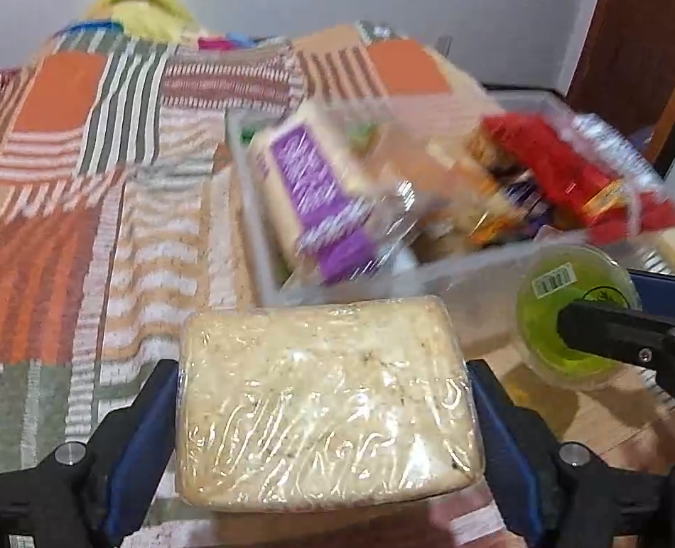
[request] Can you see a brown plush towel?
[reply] no
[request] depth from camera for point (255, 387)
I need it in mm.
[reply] ~104 millimeters
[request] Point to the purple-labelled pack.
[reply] (317, 198)
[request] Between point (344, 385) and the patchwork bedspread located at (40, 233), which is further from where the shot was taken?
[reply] the patchwork bedspread located at (40, 233)
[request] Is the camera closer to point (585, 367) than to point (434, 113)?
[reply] yes
